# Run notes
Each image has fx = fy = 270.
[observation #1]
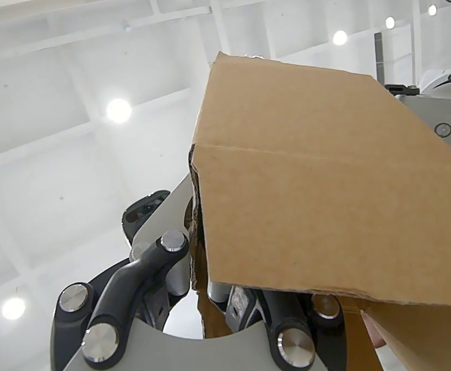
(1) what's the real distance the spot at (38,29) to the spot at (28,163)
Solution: 1.48 m
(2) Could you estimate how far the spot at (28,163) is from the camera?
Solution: 2.86 m
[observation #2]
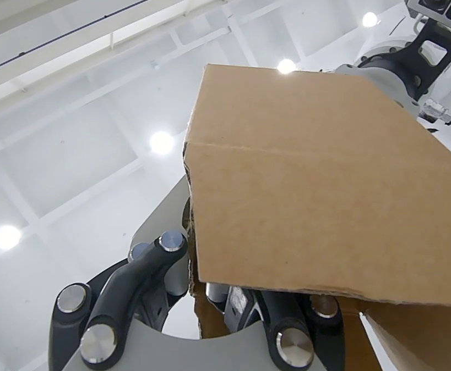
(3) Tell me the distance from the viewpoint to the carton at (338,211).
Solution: 0.08 m
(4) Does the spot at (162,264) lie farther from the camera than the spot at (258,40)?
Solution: No
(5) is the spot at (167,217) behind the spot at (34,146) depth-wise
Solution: No
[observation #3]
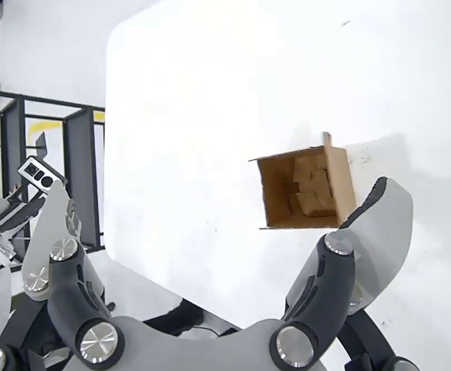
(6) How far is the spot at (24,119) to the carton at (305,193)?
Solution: 1.24 m
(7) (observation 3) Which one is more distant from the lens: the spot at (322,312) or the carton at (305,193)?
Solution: The carton at (305,193)
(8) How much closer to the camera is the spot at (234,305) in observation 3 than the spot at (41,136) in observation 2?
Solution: 3.01 m
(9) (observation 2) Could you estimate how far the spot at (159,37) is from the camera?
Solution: 3.52 m
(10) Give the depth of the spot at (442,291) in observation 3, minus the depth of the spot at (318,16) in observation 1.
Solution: -3.34 m
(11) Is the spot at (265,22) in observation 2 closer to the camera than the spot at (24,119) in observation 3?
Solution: No
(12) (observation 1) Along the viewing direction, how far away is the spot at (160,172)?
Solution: 3.50 m
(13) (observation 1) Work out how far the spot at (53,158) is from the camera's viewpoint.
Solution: 2.95 m
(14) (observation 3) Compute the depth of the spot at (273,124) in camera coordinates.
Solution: 0.38 m
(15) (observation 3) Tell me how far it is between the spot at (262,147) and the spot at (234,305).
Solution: 0.26 m
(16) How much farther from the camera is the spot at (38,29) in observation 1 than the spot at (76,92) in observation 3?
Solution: 0.57 m
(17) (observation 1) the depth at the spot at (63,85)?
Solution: 2.83 m
